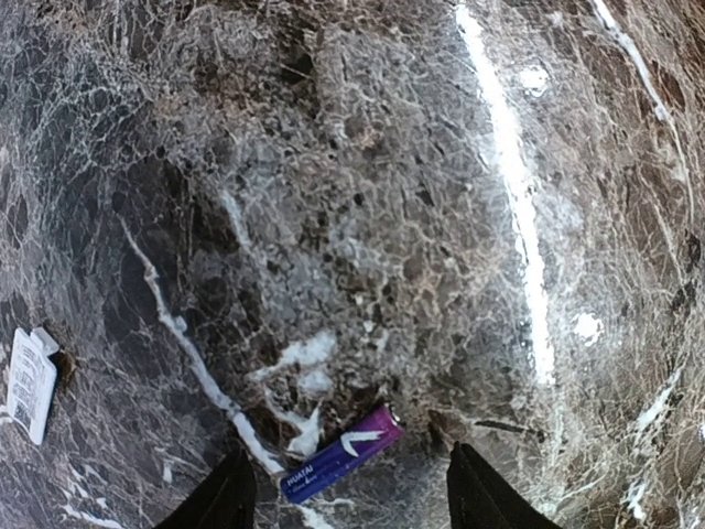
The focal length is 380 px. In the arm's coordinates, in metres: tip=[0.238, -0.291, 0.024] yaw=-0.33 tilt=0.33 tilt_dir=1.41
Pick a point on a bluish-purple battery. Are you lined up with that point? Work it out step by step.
Bluish-purple battery: pixel (378, 430)
Where the gripper would land: (352, 459)
Gap right in the picture ≈ 0.007 m
Gap up in the picture ≈ 0.009 m
Picture right, in the arm's axes = (cos(yaw), sin(yaw)) = (cos(-0.33), sin(-0.33)) = (0.946, -0.324)
Picture up, in the arm's axes = (-sin(yaw), cos(yaw)) = (0.324, 0.946)
Move = gap right × picture right + gap up × picture up = 0.007 × (0.946, -0.324) + 0.009 × (0.324, 0.946) = (0.010, 0.006) m
New position = tip + move = (0.238, -0.291) + (0.010, 0.006) = (0.248, -0.285) m
Length of the move = √(0.010² + 0.006²) = 0.012 m
Lined up (within 0.02 m)? 0.012 < 0.02, so yes
